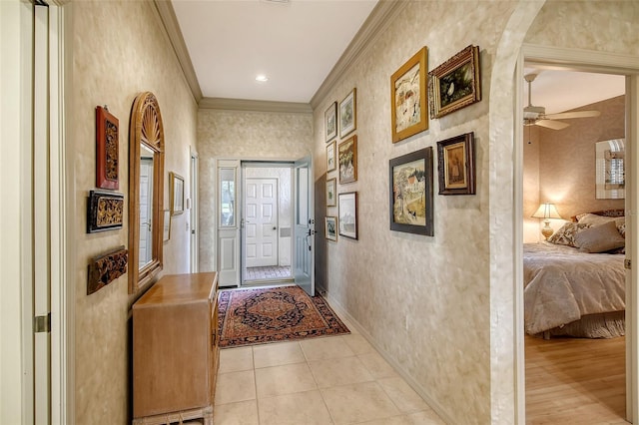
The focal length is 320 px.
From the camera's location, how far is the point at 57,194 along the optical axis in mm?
1165

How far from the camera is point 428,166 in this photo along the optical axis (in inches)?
83.4

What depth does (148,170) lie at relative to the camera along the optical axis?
2.31 m

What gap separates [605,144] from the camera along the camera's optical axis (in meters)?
4.72

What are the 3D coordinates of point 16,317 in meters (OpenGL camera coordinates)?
(-1.07, -0.37, -1.11)

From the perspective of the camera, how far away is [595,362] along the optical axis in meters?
2.73

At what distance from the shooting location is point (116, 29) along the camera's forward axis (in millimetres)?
1692

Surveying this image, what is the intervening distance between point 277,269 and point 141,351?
16.3 feet

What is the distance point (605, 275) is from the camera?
319 centimetres

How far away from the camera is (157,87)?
2570mm

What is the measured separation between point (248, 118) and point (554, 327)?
192 inches

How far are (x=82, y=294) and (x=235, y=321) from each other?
8.40 ft

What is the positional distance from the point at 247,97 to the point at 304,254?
262 centimetres

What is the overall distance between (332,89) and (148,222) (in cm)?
294

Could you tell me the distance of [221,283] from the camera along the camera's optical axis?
5.15m

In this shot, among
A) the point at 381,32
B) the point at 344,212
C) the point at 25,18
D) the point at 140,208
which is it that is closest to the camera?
the point at 25,18

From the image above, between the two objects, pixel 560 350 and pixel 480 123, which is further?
pixel 560 350

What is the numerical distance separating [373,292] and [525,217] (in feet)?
14.4

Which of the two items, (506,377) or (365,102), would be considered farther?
(365,102)

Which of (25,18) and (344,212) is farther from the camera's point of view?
(344,212)

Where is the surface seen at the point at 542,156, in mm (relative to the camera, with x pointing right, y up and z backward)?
(4095, 1035, -5797)

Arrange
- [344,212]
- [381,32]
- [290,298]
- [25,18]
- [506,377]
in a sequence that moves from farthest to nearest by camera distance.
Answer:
1. [290,298]
2. [344,212]
3. [381,32]
4. [506,377]
5. [25,18]

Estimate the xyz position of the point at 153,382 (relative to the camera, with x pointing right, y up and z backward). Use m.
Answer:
(-0.99, -1.01, -1.87)
